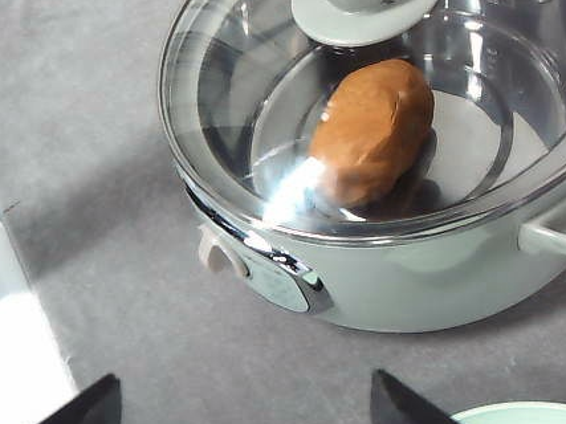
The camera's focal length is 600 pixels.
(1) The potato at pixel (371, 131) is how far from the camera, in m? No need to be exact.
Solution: 0.33 meters
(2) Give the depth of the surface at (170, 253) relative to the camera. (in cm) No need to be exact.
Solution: 45 centimeters
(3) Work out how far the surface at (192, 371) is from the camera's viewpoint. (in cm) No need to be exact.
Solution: 40 centimeters
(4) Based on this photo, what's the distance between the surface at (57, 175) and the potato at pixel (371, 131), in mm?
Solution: 310 millimeters
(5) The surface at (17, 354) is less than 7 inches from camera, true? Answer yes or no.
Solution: no
